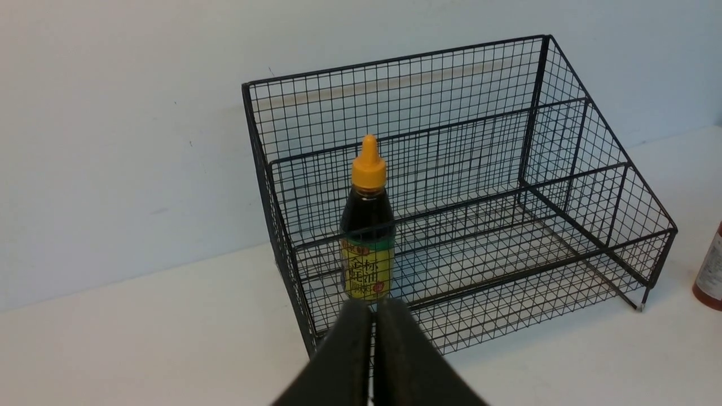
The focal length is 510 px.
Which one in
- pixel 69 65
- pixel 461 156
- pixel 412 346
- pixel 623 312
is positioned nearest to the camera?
pixel 412 346

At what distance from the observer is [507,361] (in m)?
0.517

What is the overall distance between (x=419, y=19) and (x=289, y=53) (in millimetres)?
153

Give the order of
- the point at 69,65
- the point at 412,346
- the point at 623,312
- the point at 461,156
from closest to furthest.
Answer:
the point at 412,346
the point at 69,65
the point at 623,312
the point at 461,156

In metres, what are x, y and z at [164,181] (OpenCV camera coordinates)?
(-0.221, -0.031, 0.571)

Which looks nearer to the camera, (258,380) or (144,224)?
(258,380)

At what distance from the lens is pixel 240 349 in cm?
53.7

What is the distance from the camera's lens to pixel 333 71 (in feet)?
1.768

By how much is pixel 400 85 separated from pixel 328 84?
9.2cm

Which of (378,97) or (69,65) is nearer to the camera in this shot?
(69,65)

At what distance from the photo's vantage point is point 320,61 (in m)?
0.557

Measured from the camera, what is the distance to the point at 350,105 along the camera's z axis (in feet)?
1.953

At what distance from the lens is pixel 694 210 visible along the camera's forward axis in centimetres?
72.6

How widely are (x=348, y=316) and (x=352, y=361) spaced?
0.017 meters

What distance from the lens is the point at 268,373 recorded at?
51.2cm

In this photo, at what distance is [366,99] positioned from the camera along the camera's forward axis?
0.600 metres

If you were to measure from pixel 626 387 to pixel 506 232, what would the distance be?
251 mm

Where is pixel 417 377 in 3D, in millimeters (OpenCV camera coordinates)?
(9, 27, 82)

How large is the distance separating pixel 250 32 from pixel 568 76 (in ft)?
1.434

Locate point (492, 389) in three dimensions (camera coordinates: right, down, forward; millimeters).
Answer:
(124, 173, 492)

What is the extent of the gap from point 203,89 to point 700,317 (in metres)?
0.588

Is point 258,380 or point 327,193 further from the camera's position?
point 327,193

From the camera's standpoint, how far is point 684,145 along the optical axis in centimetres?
87.7
